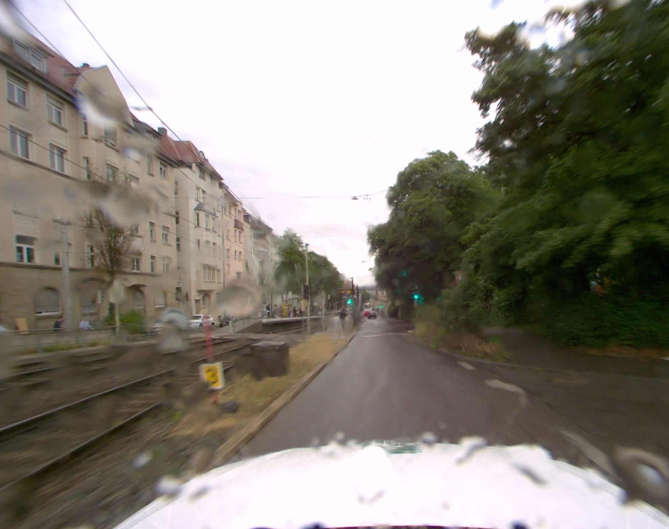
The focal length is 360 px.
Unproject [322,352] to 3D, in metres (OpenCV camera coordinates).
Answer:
(-0.38, 3.31, 13.62)

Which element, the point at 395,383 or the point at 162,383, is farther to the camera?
the point at 162,383

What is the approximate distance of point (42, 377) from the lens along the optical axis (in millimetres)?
11348

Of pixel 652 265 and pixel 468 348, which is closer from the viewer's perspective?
pixel 652 265

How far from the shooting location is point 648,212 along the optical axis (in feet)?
21.5

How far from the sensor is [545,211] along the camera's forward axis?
8.13m

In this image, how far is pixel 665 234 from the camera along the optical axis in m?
6.13

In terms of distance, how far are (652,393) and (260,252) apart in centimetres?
7335

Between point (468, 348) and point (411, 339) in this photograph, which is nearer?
point (468, 348)

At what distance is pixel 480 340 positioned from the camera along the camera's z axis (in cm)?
1081

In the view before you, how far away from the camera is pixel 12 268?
25.4 meters

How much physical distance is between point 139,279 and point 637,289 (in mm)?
36938

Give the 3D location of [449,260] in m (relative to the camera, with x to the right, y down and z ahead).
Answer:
(9.19, -0.33, 27.65)

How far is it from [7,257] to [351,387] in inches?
1061

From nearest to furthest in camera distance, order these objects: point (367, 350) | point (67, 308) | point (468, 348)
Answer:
1. point (468, 348)
2. point (367, 350)
3. point (67, 308)

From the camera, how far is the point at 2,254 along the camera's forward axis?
2498cm

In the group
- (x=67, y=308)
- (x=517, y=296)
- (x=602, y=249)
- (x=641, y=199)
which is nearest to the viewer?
(x=641, y=199)

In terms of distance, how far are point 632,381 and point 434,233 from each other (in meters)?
21.9

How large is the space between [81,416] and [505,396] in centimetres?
741

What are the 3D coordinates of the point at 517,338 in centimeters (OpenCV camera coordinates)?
(639, 251, 1162)

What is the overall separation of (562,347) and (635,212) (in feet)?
13.9

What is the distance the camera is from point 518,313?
651 inches

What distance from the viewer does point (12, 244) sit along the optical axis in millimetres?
25687
